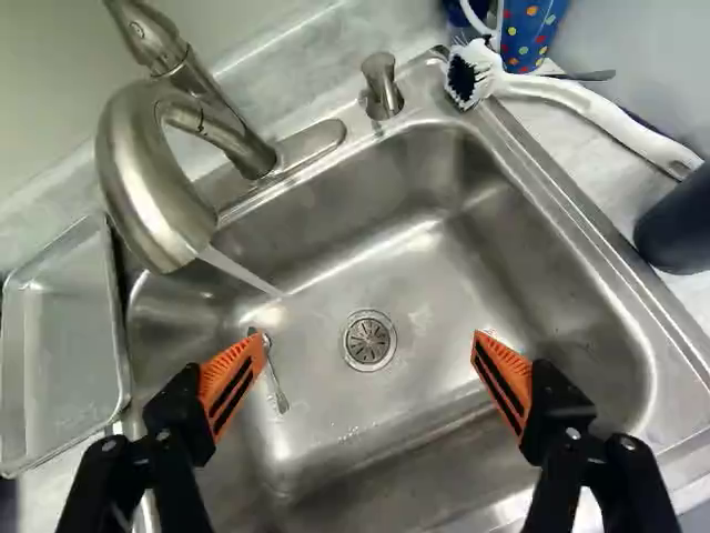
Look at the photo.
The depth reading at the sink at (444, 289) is 48.7 cm.
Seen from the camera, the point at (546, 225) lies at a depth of 28.5 cm.
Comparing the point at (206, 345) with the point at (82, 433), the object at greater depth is the point at (206, 345).
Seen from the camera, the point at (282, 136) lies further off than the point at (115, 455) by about 30.0 cm.
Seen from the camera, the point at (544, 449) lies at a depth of 10.9 cm.
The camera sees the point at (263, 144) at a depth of 34.3 cm.
